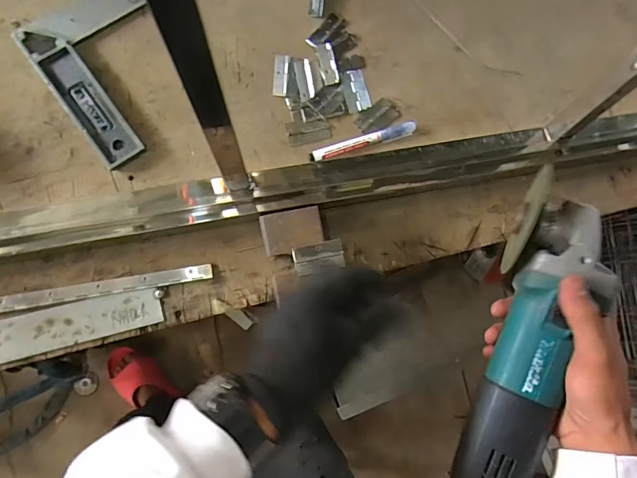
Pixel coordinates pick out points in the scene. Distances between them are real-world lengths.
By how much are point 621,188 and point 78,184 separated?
684mm

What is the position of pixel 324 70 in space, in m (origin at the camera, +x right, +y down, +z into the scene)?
(0.008, -0.209, 0.537)

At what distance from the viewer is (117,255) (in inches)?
20.04

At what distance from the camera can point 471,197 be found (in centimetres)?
54.6

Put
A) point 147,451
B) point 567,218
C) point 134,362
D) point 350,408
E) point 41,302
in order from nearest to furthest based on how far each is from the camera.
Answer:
point 147,451, point 567,218, point 41,302, point 350,408, point 134,362

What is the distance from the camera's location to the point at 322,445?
1.868 feet

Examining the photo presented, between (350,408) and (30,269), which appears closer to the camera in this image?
(30,269)

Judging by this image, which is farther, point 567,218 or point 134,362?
point 134,362

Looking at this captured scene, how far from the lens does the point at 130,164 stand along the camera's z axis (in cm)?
51.5

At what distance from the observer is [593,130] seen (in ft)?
1.749

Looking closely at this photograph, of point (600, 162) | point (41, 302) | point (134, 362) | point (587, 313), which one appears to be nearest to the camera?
point (587, 313)

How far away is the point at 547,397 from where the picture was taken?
335 mm

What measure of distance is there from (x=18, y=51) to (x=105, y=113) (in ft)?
0.386

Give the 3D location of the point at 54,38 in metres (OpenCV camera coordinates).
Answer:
(-0.302, -0.230, 0.512)

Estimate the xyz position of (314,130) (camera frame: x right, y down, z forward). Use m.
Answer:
(-0.004, -0.133, 0.532)

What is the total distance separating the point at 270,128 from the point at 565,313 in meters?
0.378

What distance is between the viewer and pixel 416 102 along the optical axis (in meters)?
0.546

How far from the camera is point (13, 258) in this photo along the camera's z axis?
19.72 inches

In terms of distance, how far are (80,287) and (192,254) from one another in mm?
125

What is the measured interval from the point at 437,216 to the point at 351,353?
26.8 cm

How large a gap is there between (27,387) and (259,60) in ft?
3.681

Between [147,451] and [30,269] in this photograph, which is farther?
[30,269]

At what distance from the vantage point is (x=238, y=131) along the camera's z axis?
528 millimetres
